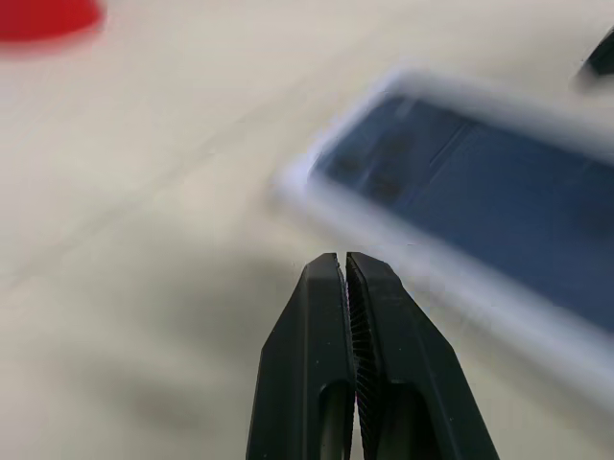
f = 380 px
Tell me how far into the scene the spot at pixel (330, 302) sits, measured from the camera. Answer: 0.071 m
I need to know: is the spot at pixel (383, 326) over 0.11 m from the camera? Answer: no
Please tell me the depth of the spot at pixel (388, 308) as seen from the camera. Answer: 0.069 m
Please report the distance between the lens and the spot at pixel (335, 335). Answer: 0.064 m
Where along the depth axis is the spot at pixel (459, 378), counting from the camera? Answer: 0.061 m
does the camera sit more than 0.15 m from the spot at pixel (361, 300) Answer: no
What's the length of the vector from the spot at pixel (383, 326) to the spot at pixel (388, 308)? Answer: 0.005 m
